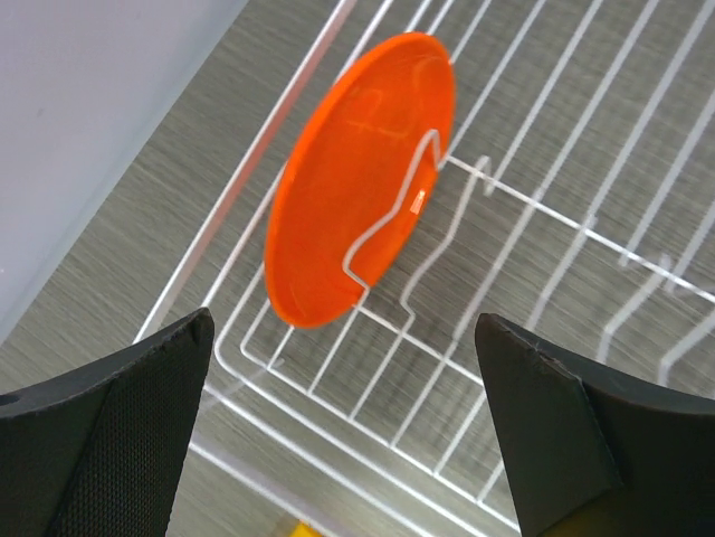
- To reach the dish rack @ [566, 223], which is stationary, would the orange plate @ [346, 168] move closer to the camera or farther from the camera?
- farther
- Find the orange plate @ [346, 168] in the image. Is the dish rack @ [566, 223] to the right or left of it?
- right
